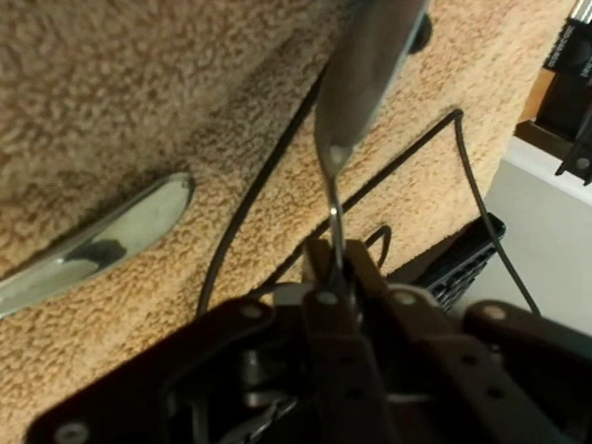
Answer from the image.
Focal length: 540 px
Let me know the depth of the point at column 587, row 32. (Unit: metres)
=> 0.413 metres
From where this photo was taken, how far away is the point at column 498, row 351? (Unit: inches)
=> 4.7 inches
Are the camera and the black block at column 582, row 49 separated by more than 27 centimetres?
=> yes
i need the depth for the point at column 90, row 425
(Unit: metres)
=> 0.083 metres
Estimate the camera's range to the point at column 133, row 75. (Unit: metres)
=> 0.113 metres
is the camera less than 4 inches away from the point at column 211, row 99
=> no
